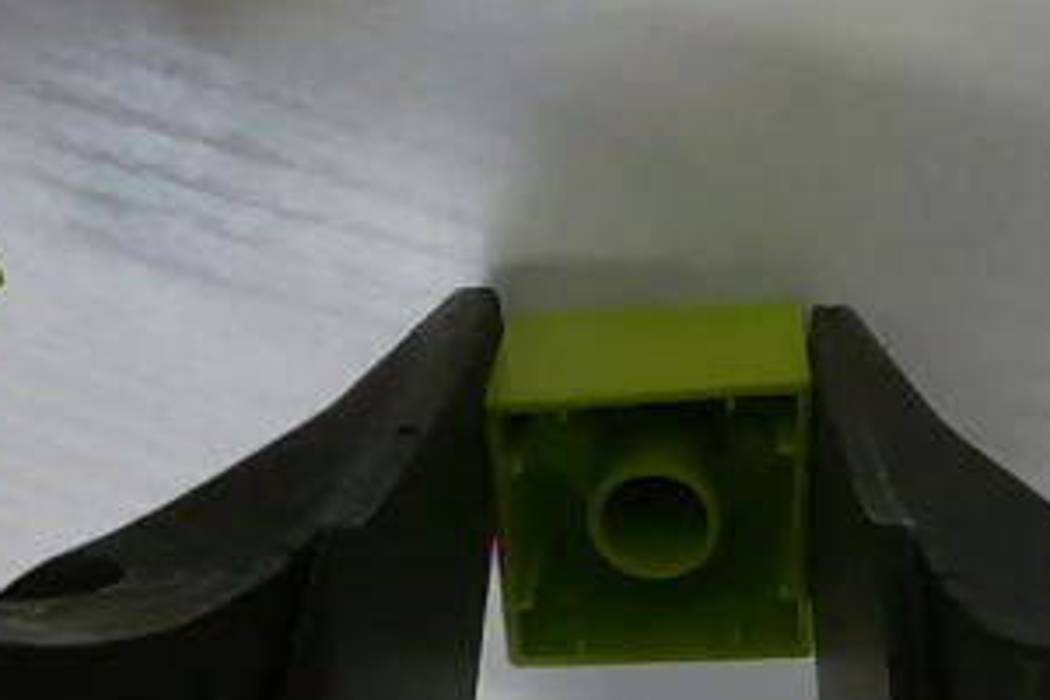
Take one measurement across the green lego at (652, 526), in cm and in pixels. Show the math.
True size: about 3.6 cm
Endpoints: (645, 309), (657, 659)
Size in the image = sqrt((657 - 645)^2 + (659 - 309)^2) = 350 px
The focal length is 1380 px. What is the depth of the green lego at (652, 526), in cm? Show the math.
Distance = focal length * true size / size in the image = 1380 * 3.6 / 350 = 14.2 cm
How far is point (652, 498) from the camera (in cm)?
14.3
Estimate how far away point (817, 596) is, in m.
0.123
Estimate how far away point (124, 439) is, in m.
0.160
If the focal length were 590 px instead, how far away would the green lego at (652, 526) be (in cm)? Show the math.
Distance = focal length * true size / size in the image = 590 * 3.6 / 350 = 6.1 cm
